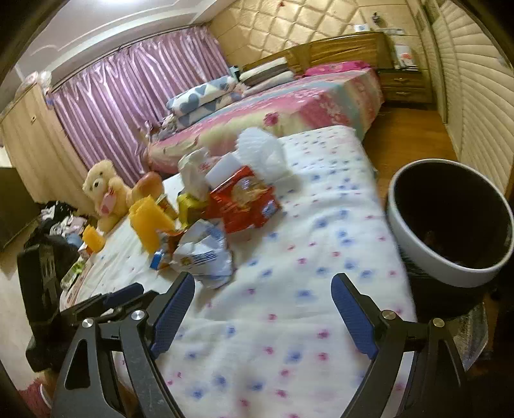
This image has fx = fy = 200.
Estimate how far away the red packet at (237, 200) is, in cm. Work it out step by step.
Physical span ≈ 6.7 cm
Opposite edges: (221, 184), (262, 225)
Apparent span = √((262 − 221)² + (225 − 184)²) = 58 px
Distance = focal length × physical span / apparent span = 200 × 6.7 / 58 = 23.1 cm
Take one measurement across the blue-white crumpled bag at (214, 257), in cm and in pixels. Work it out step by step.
Physical span ≈ 5.8 cm
Opposite edges: (182, 238), (233, 269)
Apparent span = √((233 − 182)² + (269 − 238)²) = 60 px
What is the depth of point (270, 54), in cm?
207.9
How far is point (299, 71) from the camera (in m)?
1.975
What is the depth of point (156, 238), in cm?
25.9
